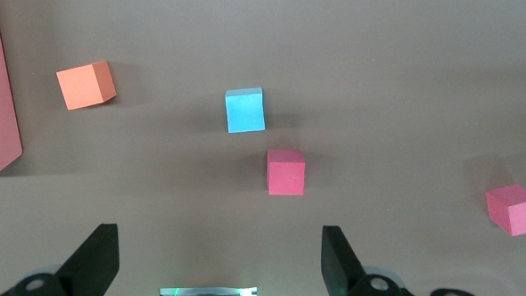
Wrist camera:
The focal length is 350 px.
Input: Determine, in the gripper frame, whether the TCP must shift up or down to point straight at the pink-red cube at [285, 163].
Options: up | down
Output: down
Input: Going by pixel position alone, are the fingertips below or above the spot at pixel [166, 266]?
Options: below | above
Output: above
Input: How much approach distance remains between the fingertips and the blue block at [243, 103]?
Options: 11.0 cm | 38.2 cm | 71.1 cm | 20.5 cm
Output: 38.2 cm
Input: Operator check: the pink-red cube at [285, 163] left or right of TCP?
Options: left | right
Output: right
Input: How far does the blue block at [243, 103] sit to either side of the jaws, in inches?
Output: right by 0.4 in
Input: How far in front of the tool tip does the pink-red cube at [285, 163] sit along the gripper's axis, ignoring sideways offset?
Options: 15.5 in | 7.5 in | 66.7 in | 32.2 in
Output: 15.5 in
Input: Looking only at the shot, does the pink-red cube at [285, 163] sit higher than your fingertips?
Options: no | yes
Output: yes
